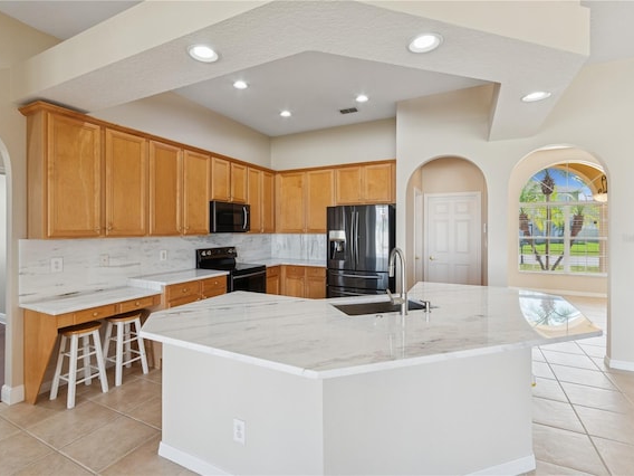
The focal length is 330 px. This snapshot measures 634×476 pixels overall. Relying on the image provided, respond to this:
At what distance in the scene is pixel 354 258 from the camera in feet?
14.5

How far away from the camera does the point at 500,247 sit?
12.2 feet

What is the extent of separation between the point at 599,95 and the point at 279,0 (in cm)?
357

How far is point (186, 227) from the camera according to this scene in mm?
3768

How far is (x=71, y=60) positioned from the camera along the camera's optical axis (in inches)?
88.0

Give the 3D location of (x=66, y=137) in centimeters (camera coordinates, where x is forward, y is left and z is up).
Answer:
(265, 209, 83)

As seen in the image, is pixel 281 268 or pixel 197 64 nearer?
pixel 197 64

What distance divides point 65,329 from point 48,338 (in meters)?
0.15

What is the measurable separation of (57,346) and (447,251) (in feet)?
18.7

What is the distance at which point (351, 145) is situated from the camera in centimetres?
512

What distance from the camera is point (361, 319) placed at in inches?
74.8

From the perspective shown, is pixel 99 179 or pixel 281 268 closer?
pixel 99 179

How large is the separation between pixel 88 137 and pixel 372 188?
3387 mm

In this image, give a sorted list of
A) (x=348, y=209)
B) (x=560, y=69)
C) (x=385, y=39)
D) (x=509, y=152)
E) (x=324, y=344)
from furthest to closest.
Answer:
(x=348, y=209)
(x=509, y=152)
(x=560, y=69)
(x=385, y=39)
(x=324, y=344)

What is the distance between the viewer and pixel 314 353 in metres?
1.37

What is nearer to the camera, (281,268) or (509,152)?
(509,152)

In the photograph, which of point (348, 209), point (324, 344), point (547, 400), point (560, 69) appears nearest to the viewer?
point (324, 344)

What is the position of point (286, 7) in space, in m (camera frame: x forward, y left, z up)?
(1.52, 0.15, 1.07)

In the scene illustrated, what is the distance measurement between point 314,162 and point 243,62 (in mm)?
3378

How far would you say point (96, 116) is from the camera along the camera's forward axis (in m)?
3.04

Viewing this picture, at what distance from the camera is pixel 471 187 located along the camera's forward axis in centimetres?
580

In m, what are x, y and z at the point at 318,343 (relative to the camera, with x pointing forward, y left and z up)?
(1.49, -0.01, -0.48)

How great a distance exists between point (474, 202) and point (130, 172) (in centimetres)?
526
